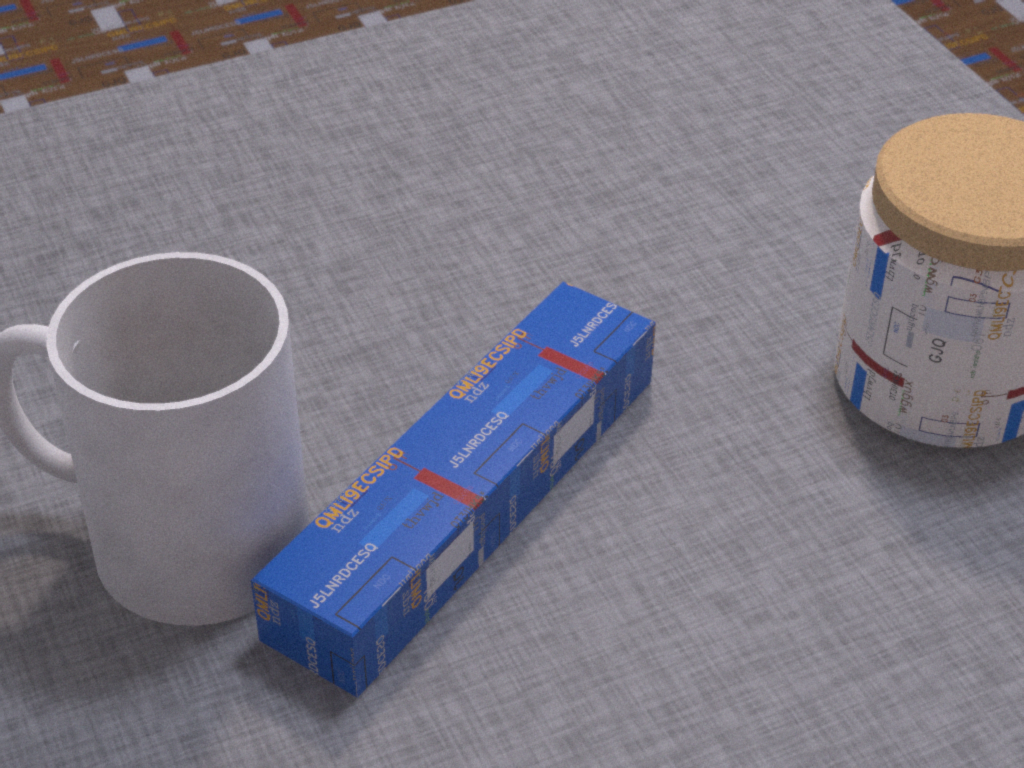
[request] Find the depth of the box at pixel x=452, y=488. No need to be exact.
[reply] 65 cm
[request] At what distance from the camera does the mug at pixel x=173, y=464 appear? No need to be exact.
[reply] 59 cm
[request] Measure the straight-line distance from the mug at pixel x=173, y=464 to point x=1013, y=136. No need to be exact.
[reply] 33 cm
[request] depth of point x=972, y=673
No need to be exact.
[reply] 63 cm
[request] How far away from the viewer does point x=1013, y=136 sit? No need to be exact.
[reply] 69 cm
